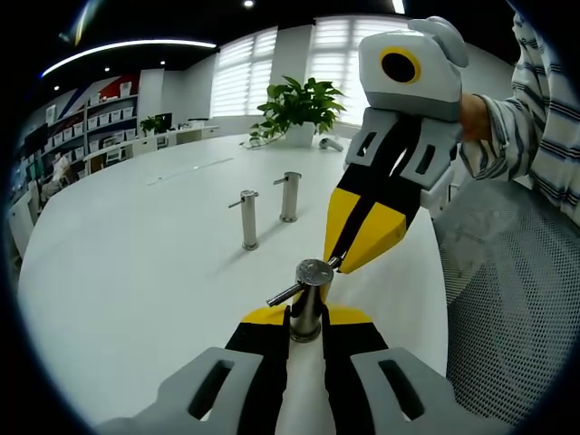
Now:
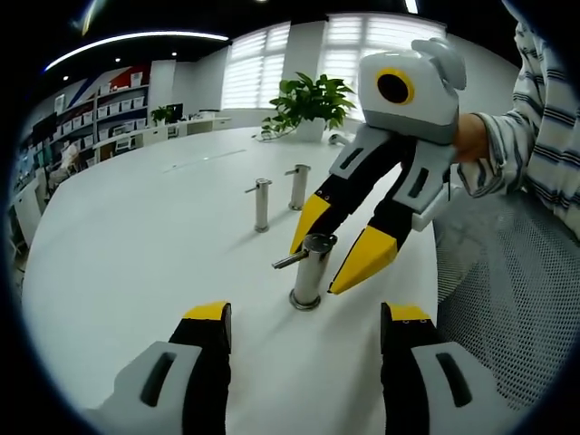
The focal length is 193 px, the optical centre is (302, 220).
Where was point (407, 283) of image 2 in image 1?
[414, 297]
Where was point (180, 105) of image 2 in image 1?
[169, 115]
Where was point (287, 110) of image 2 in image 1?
[275, 115]
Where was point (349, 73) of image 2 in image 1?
[337, 76]
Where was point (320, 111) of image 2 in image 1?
[309, 115]
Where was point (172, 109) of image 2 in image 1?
[161, 118]
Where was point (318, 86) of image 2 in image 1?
[306, 90]
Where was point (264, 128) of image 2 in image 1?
[252, 135]
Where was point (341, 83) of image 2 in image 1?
[329, 86]
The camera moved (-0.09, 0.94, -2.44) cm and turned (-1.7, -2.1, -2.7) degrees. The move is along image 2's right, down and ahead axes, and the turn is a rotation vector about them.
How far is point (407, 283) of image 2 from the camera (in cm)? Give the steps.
Same point in image 1: (414, 297)
Lens distortion: too large to triangulate
Depth by eye ≈ 18.3 cm
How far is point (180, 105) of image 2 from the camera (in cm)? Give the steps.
Same point in image 1: (169, 115)
Lens distortion: too large to triangulate
Depth by eye ≈ 256.1 cm
